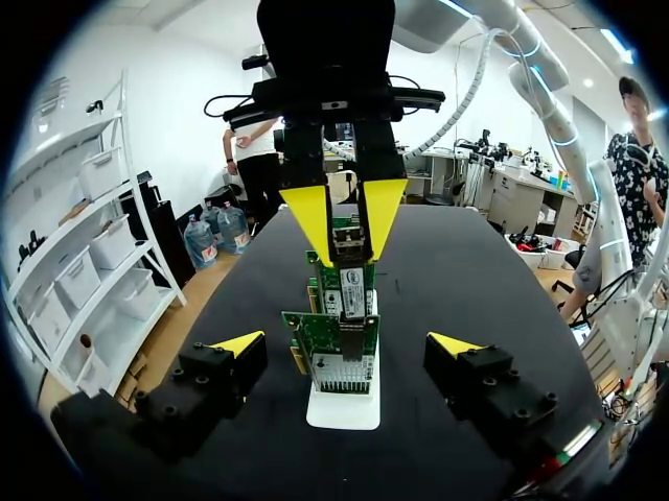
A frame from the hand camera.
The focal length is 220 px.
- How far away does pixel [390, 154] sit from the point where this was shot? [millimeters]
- around 100 mm
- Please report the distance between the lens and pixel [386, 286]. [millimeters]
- around 383 mm
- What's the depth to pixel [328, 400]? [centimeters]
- around 21.1 cm
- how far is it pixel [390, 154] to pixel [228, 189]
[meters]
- around 2.448 m
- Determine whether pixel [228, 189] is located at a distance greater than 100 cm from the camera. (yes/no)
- yes
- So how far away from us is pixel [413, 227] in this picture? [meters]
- around 0.573 m
